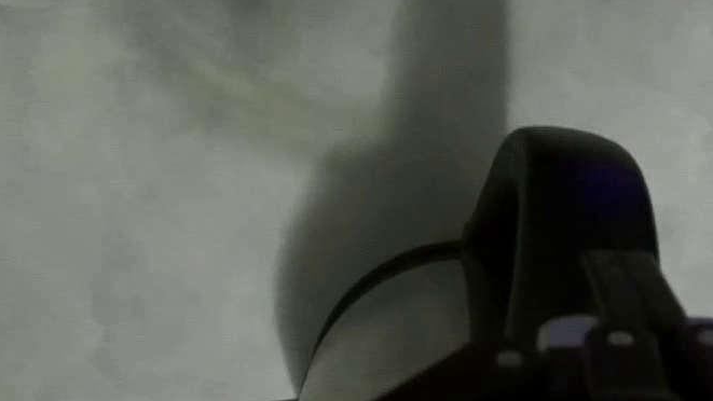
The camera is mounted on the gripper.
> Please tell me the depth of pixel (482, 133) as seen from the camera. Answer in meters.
It's 0.395 meters away.
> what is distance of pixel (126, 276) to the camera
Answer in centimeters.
Its depth is about 41.3 centimeters.
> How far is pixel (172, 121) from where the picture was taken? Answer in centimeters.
Roughly 40.4 centimeters from the viewpoint.
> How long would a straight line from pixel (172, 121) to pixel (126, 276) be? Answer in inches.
Approximately 3.2 inches.
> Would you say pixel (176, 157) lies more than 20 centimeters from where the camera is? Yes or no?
yes
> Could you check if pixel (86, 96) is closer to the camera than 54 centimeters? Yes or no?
yes
